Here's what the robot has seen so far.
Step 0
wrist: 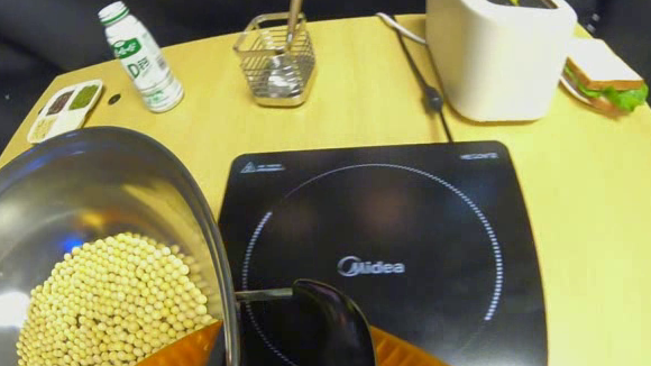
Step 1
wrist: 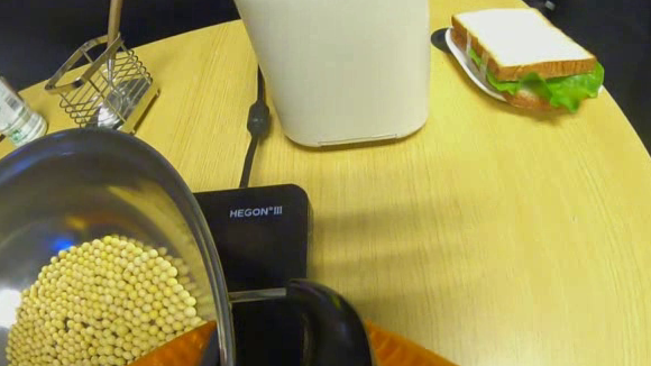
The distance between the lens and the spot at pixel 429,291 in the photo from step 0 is 0.242 m.
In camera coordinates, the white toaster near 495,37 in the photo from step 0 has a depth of 0.285 m.
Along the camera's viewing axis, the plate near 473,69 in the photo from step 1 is 0.303 m out.
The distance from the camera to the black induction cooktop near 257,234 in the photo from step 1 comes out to 0.205 m.
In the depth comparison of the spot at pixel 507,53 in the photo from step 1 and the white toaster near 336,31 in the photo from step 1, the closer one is the white toaster near 336,31 in the photo from step 1.
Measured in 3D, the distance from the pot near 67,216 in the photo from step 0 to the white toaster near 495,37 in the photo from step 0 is 0.394 m.
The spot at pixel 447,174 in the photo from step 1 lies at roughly 0.260 m from the camera.
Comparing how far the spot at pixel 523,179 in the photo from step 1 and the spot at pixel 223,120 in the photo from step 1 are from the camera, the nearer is the spot at pixel 523,179 in the photo from step 1.
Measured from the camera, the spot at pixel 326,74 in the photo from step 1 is 0.221 m away.
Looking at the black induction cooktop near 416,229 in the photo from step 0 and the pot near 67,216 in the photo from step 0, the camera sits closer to the pot.
